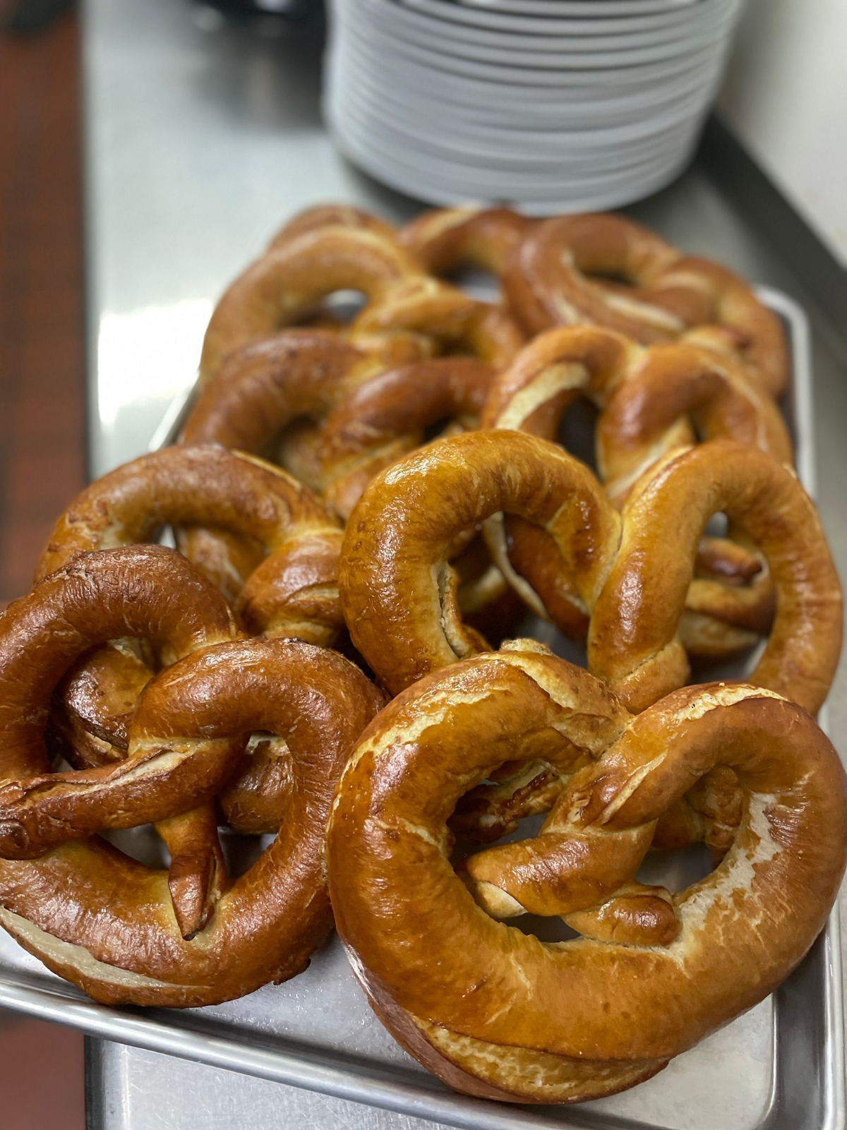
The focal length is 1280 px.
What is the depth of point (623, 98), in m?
0.824
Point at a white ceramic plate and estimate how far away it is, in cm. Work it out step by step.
Pixel: (525, 75)
Edges: (339, 34), (718, 54)
Size in pixels = sqrt((718 - 339)**2 + (54 - 34)**2) = 380 px
Actual size ~ 24.0 cm
Depth = focal length * actual size / size in pixels = 1280 * 24.0 / 380 = 80.8 cm
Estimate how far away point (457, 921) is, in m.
0.499
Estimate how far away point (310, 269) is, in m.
0.739
